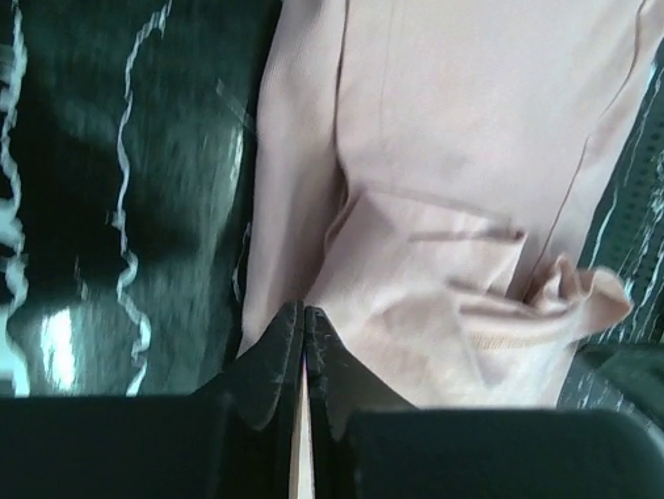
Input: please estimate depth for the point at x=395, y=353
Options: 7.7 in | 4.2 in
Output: 7.7 in
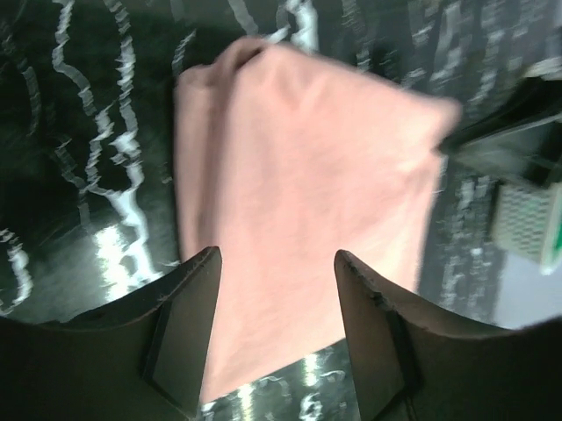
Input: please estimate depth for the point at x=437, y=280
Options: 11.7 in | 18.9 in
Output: 18.9 in
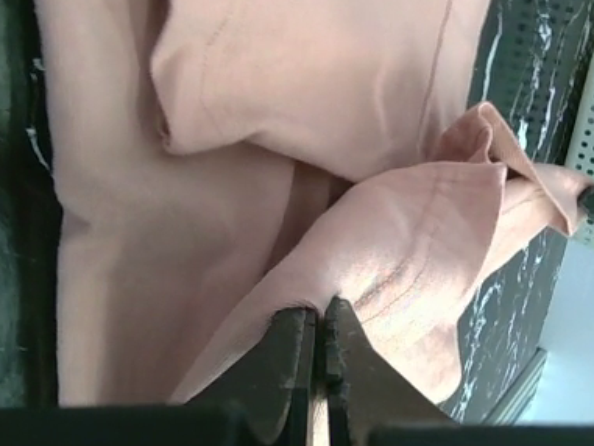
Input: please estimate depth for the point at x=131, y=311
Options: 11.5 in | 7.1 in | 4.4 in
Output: 7.1 in
